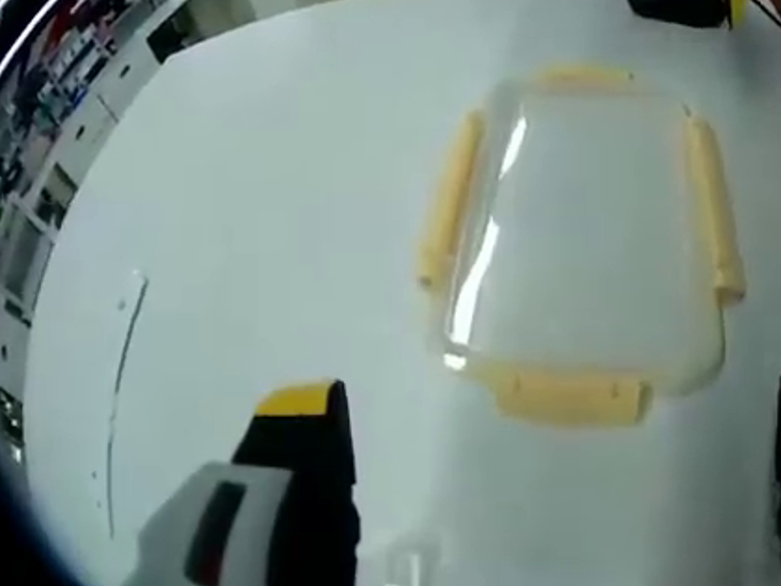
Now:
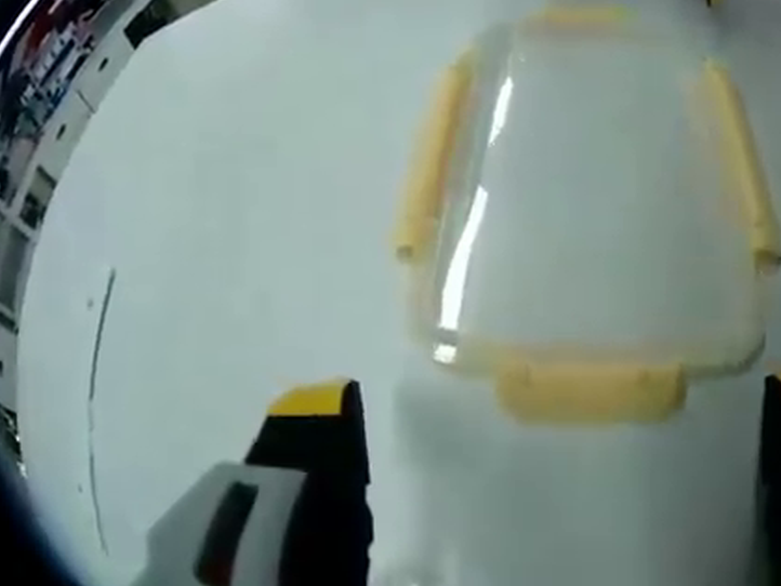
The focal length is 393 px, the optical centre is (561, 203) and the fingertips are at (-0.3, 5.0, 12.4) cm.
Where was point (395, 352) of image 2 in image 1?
[412, 363]
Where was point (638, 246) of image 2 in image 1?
[618, 282]
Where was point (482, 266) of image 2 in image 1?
[489, 295]
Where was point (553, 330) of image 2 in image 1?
[544, 349]
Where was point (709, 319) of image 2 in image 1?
[673, 343]
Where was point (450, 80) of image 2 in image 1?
[466, 133]
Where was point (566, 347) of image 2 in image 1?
[553, 363]
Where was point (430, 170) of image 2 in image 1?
[448, 212]
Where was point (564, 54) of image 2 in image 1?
[569, 111]
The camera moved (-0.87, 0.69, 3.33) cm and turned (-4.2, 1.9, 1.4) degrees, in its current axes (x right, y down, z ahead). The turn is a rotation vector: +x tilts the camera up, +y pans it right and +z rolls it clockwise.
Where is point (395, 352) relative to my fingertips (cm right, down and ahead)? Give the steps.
In image 1: (412, 363)
Lens distortion: too large to triangulate
Depth by eye ≈ 13.9 cm
Right of the camera ≈ -6.6 cm
Down from the camera ≈ 6.0 cm
From the fingertips = (right, down, depth) - fingertips = (-6.6, 6.0, 13.9) - (-0.3, 5.0, 12.4) = (-6.3, 1.0, 1.5) cm
Would the fingertips close on that exact spot? no
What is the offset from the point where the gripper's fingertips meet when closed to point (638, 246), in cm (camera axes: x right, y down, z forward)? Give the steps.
In image 1: (618, 282)
Lens distortion: small
With the camera's turn undone = (618, 282) rotated by (4.2, -1.9, -1.4) degrees = (606, 251)
Shift in x = 606 - 638 = -32 px
Pixels from centre = 606 - 561 = 45 px
Depth = (focal length × move right - pixels from centre × move ahead) / shift = (393 × (-0.87) - 45 × 3.33) / (-32) = (-341.91 - 149.85) / (-32) = -491.76 / (-32) = 15.4 cm
Right of the camera = (x - centre x) × depth / focal length = (638 - 561) × 15.4 / 393 = 3.0 cm
Down from the camera = (y - centre y) × depth / focal length = (246 - 203) × 15.4 / 393 = 1.7 cm
From the fingertips = (right, down, depth) - fingertips = (3.0, 1.7, 15.4) - (-0.3, 5.0, 12.4) = (3.3, -3.3, 3.0) cm
Would the fingertips close on that exact spot? no
